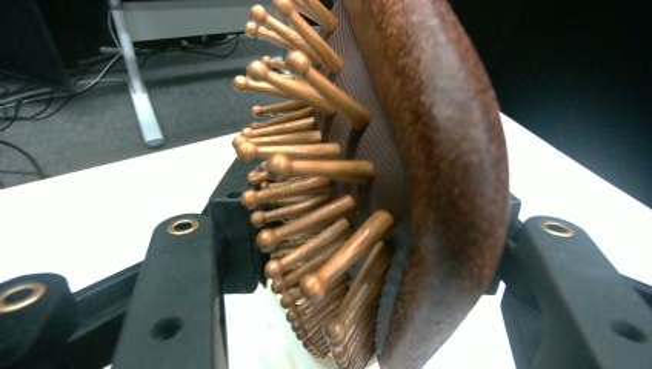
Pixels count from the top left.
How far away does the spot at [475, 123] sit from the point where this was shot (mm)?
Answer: Maybe 52 mm.
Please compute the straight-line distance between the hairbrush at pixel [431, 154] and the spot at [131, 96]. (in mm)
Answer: Roughly 1758 mm in a straight line.
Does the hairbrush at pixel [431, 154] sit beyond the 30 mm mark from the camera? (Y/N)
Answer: Y
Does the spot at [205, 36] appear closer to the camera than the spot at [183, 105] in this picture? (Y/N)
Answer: N
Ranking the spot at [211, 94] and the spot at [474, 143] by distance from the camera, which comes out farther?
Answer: The spot at [211, 94] is the more distant one.
